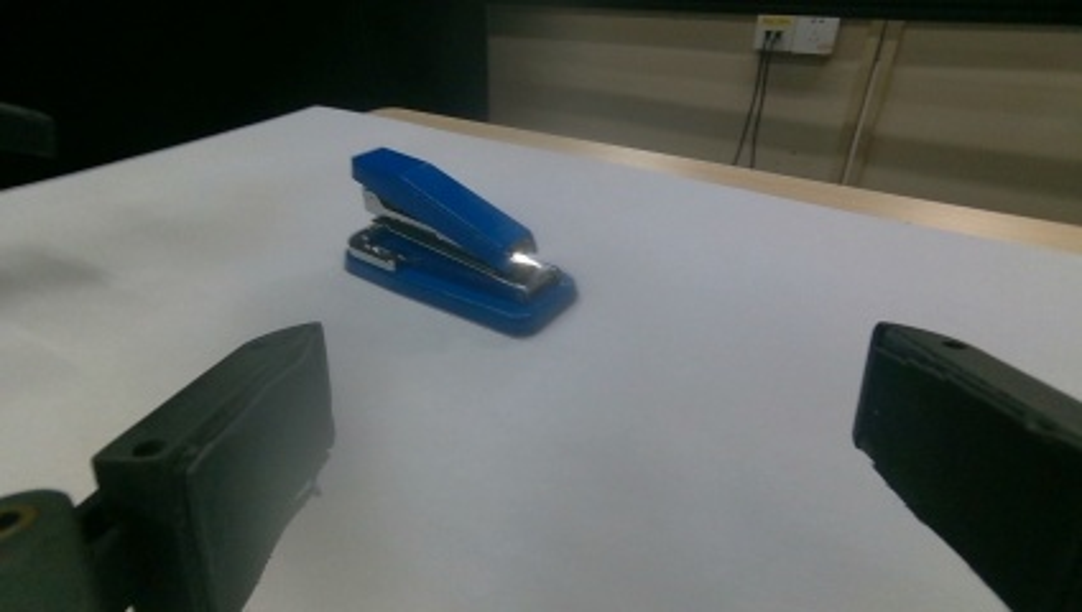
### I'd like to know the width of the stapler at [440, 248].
5.7cm

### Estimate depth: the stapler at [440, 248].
28.5cm

